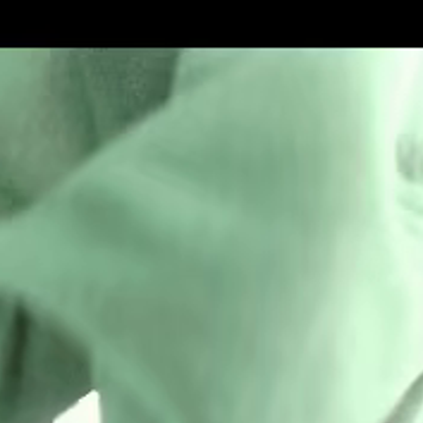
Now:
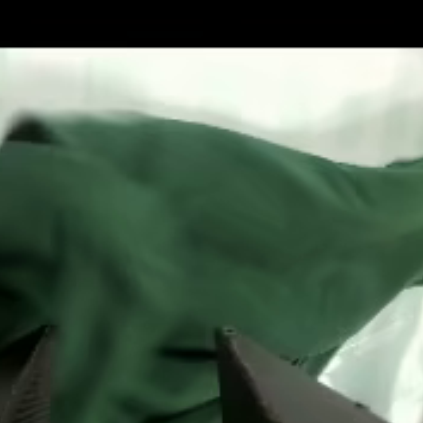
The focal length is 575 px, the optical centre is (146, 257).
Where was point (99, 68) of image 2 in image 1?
out of view
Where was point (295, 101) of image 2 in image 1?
out of view
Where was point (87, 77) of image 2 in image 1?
out of view
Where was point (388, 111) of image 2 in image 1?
out of view
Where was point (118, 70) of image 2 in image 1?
out of view
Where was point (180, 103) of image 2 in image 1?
out of view
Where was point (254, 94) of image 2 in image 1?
out of view
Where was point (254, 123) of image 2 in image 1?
out of view
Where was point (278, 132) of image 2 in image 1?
out of view
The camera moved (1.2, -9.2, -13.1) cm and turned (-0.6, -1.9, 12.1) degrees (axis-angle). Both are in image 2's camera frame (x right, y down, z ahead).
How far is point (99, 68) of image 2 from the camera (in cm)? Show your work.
Same point in image 1: out of view, so can't triangulate
Estimated depth ~ 26.3 cm
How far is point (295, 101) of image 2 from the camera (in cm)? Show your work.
Same point in image 1: out of view, so can't triangulate
Estimated depth ~ 37.7 cm
